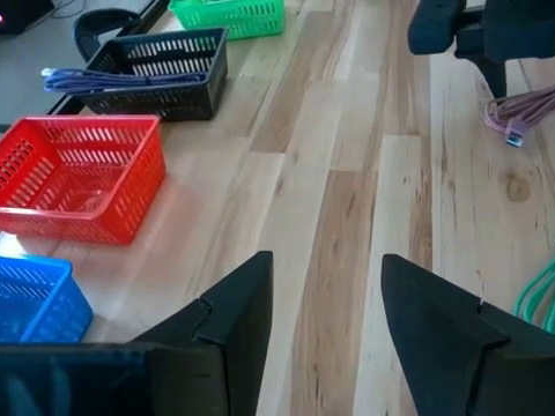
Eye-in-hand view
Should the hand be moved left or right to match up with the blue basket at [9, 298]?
Left!
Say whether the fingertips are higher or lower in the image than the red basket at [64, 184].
The fingertips are lower in the image.
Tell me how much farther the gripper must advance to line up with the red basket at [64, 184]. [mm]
264 millimetres more.
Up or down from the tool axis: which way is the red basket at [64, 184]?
Go down.
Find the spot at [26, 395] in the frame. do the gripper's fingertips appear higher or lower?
The gripper's fingertips are higher in the frame.
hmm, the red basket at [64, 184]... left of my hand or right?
Pretty sure it's left.
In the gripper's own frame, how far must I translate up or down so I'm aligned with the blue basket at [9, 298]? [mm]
Move 110 millimetres down.
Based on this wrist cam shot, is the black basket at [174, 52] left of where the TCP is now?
Yes.
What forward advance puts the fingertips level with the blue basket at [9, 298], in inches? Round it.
6 inches in the pointing direction.
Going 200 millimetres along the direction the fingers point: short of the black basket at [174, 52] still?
Yes.
